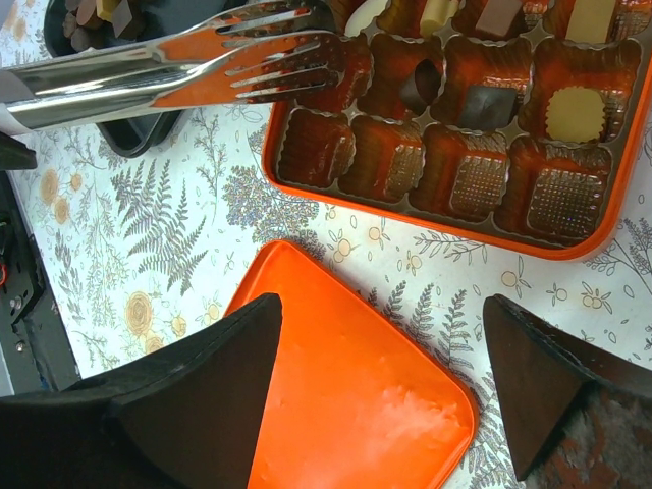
**Question:** If the orange compartmented box seen at 515,187 were pushed directly away from the centre of the photo, which way would it move in the image, right or left? Return JSON.
**Answer:** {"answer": "right"}

**Question:** Hit the orange compartmented box seen at 515,187 from its right side, as seen in the image: would it move toward the picture's middle? Return JSON.
**Answer:** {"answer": "yes"}

